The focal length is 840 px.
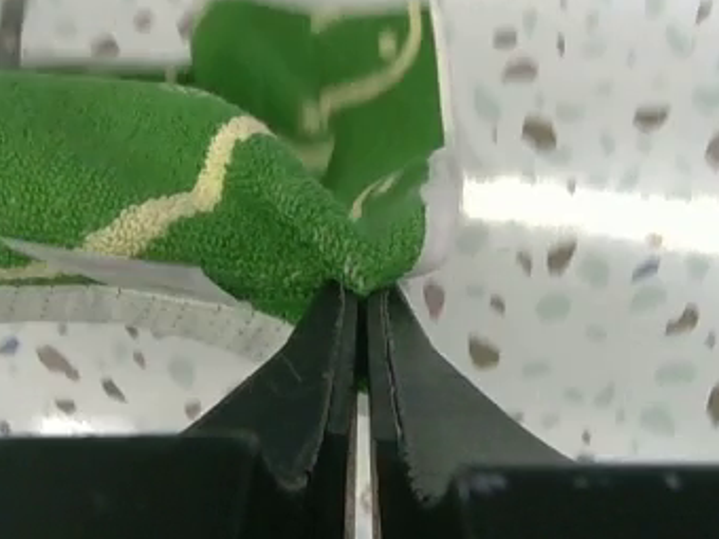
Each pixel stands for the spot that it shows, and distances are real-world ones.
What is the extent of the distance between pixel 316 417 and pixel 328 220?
2.32 inches

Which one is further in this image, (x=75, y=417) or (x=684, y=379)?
(x=75, y=417)

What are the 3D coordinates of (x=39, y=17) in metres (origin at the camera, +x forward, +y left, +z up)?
(0.512, 0.202, 0.158)

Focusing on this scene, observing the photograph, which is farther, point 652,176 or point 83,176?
point 652,176

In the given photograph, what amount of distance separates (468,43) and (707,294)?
0.633ft

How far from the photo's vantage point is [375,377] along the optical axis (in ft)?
0.33

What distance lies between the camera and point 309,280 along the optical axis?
0.476ft

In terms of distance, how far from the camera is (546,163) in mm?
465

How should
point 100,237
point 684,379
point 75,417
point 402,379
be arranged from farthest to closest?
point 75,417
point 684,379
point 100,237
point 402,379

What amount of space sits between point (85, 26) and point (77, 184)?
40.2cm

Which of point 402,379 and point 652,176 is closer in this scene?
point 402,379

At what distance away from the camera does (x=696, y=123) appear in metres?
0.45

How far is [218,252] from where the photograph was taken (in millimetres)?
145

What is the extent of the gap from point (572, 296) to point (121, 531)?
1.470ft

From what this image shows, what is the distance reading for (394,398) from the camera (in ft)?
0.30

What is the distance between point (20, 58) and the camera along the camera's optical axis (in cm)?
51.4

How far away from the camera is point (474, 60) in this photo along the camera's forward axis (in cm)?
47.2

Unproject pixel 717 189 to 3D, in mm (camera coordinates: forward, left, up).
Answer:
(451, -197, 44)

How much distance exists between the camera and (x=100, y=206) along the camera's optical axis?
146 mm

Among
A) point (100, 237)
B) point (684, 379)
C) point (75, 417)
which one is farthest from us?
point (75, 417)

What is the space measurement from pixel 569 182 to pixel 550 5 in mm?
103

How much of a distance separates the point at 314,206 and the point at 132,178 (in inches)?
1.35

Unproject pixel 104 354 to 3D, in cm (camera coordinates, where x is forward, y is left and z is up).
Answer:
(50.2, 15.2, -5.0)
